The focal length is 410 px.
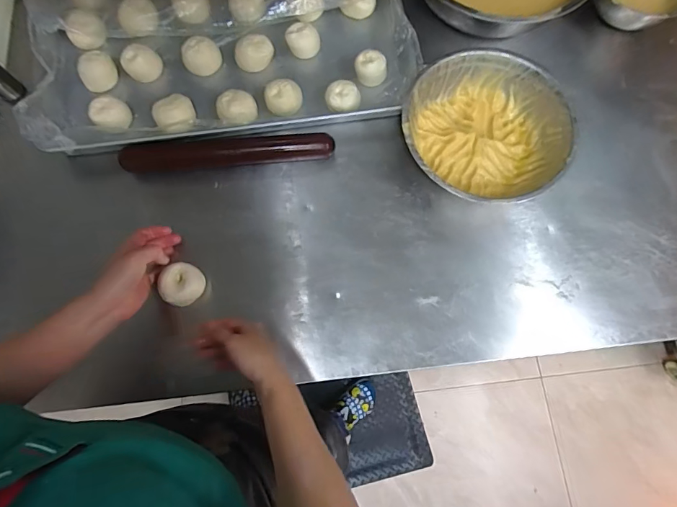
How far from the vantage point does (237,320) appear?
552mm

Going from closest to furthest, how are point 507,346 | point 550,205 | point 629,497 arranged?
point 507,346 < point 550,205 < point 629,497

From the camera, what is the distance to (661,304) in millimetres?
605

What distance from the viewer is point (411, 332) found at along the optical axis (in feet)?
1.938

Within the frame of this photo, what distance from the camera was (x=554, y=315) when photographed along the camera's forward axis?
60.2cm

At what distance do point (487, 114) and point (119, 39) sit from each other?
64.7cm

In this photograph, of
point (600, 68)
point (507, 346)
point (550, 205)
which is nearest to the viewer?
point (507, 346)

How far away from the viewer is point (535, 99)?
64.2 centimetres

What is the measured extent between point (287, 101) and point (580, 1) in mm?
485

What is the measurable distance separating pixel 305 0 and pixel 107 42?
13.96 inches

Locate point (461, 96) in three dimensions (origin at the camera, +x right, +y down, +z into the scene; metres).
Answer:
(0.204, -0.260, 0.677)

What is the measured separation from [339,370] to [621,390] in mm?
1296

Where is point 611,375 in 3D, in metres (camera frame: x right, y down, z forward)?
(0.938, 0.421, 1.409)

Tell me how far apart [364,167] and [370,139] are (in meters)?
0.055

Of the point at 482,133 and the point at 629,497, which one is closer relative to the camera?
the point at 482,133

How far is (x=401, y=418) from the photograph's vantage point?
53.33 inches

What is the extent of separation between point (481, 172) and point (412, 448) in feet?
3.343

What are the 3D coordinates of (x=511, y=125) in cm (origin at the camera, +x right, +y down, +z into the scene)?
(28.4, -21.0, 67.1)

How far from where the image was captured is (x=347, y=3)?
2.301 ft

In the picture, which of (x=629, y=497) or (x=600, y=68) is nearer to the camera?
(x=600, y=68)

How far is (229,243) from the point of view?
2.017 feet

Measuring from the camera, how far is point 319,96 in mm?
717

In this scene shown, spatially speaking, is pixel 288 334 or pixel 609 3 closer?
pixel 288 334
